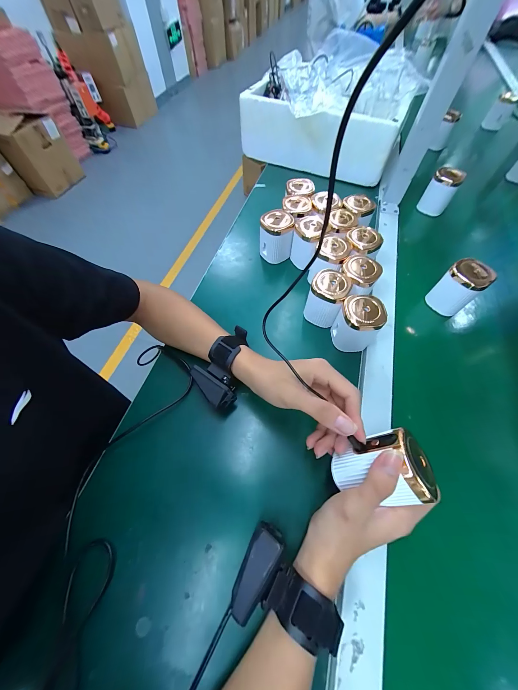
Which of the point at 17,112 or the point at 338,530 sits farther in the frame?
the point at 17,112

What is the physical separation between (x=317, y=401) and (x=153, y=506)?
9.82 inches

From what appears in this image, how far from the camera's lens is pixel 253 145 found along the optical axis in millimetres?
676

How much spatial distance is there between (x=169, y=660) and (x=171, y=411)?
229mm

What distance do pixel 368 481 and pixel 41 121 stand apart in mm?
2583

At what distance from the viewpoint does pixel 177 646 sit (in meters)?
0.22

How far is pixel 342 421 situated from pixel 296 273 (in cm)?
33.3

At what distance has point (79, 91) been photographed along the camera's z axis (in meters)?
1.73

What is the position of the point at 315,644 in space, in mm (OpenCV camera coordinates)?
(43, 229, 182)

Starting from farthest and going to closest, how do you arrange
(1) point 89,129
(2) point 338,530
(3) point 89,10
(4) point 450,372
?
(1) point 89,129 → (3) point 89,10 → (4) point 450,372 → (2) point 338,530

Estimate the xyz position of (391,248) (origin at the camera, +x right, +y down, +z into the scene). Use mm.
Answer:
(261, -190, 471)

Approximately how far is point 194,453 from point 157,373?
5.01 inches

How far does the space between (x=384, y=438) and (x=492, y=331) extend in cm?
57.3

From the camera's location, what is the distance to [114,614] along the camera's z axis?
23.0 cm

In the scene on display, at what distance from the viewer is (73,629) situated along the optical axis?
0.22 metres

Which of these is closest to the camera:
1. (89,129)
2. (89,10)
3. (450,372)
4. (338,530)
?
(338,530)

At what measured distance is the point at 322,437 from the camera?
251 mm

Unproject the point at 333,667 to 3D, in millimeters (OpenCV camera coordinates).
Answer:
(66, 286, 211)

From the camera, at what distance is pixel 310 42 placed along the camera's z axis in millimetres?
1794

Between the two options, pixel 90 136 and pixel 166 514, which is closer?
pixel 166 514

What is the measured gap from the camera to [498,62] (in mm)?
1574

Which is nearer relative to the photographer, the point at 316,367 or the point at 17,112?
the point at 316,367

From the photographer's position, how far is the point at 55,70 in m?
1.61
